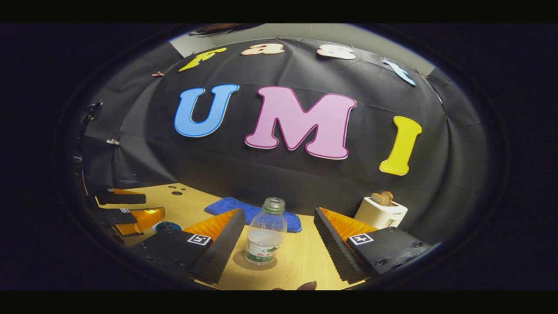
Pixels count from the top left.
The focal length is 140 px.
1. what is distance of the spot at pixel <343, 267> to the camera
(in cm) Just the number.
6.3
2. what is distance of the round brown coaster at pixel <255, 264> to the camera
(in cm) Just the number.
27.1
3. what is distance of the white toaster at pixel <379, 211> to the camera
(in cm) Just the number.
44.8
